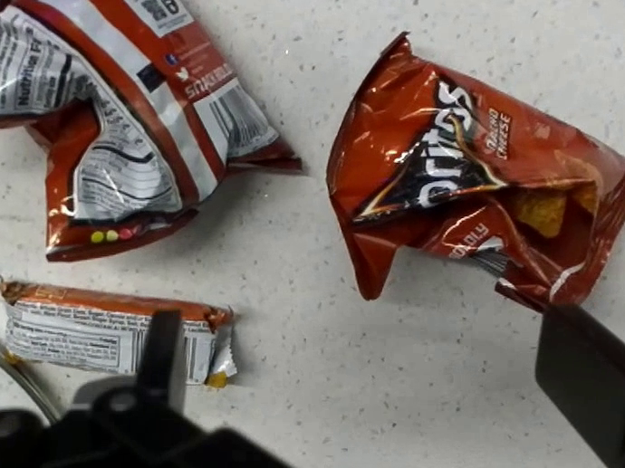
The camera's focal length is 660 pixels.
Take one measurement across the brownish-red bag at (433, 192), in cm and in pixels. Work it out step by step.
True size: about 13.7 cm
Opposite edges: (336, 140), (596, 280)
Apparent size = sqrt((596 - 336)^2 + (280 - 140)^2) = 295 px
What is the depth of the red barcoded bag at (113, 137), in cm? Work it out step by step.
True size: about 11.9 cm
Opposite edges: (8, 1), (181, 224)
Apparent size = sqrt((181 - 8)^2 + (224 - 1)^2) = 282 px
Distance = focal length * true size / apparent size = 660 * 11.9 / 282 = 27.9 cm
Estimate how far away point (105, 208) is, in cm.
28.6
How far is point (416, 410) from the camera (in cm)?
36.5
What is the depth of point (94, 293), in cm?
34.5
